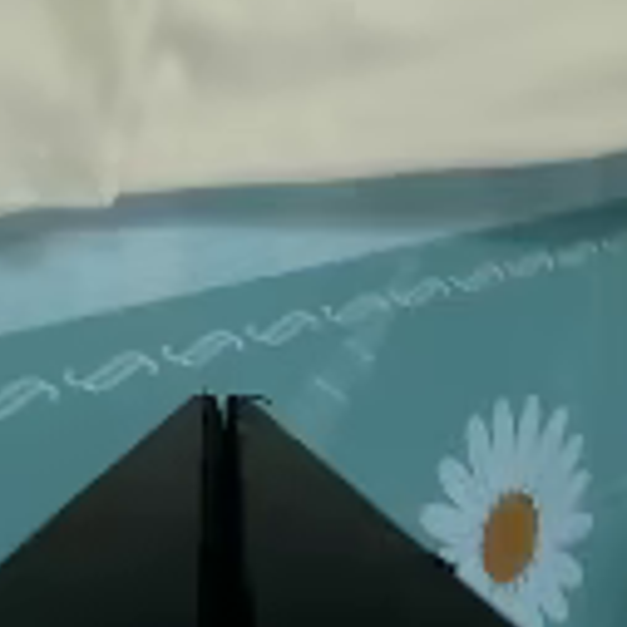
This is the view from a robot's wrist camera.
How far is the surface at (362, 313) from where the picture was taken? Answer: 41 cm.
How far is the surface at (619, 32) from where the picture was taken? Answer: 50 cm.
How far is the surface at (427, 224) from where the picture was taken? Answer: 43 cm.
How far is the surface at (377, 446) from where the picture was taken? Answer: 43 cm.
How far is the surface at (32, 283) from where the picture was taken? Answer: 32 cm.
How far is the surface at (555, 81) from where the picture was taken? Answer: 47 cm.
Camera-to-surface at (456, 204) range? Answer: It's roughly 45 cm from the lens.
